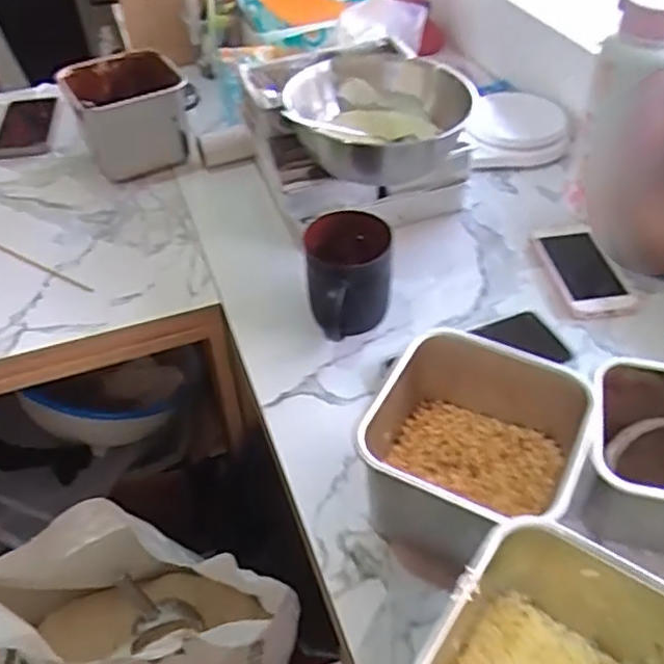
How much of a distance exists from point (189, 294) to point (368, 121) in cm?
28.0

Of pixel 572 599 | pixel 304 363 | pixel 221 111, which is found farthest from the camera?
pixel 221 111

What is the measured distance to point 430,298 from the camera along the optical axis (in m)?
0.70

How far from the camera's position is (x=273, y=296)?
71.2 centimetres

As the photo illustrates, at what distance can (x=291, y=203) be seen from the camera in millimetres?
721

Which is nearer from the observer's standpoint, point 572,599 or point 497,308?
point 572,599

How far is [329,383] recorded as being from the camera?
2.041 feet

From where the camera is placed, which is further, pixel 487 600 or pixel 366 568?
pixel 366 568

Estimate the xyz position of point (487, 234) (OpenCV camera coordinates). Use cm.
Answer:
(17.6, -11.0, 76.3)

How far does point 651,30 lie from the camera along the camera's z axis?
0.64 m

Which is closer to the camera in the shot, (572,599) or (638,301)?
(572,599)

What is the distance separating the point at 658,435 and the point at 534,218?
1.080ft

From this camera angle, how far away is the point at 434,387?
56.0 cm

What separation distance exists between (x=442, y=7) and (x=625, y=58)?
24.18 inches

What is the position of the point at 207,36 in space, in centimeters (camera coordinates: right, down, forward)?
(-19.1, -45.2, 103.1)

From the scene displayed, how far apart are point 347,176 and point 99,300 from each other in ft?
0.95

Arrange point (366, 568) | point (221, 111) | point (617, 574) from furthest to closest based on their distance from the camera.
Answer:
point (221, 111) → point (366, 568) → point (617, 574)

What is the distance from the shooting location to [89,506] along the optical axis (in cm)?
74.2

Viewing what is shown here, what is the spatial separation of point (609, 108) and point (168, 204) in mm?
515

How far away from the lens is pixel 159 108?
81.7 cm

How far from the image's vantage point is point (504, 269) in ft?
2.39

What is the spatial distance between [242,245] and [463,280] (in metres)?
0.26

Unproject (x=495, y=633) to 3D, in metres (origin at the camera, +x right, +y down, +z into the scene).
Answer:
(0.105, 0.194, 0.435)
